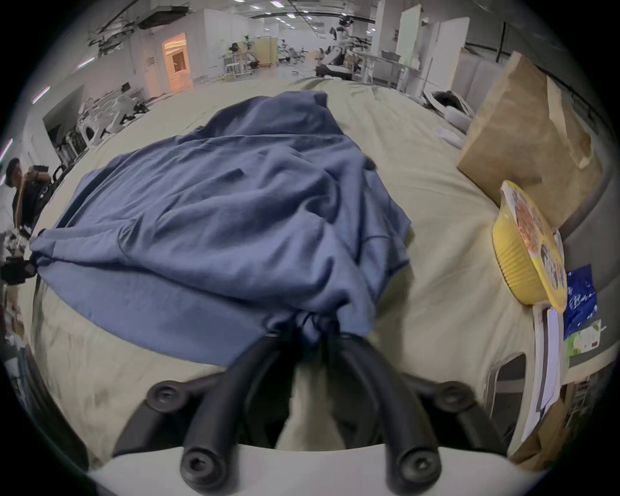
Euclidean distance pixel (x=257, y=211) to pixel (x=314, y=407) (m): 0.137
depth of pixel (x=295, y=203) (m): 0.137
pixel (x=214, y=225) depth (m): 0.126
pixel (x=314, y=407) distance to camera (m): 0.084
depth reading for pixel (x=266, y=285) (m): 0.106
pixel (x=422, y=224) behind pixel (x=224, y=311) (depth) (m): 0.048
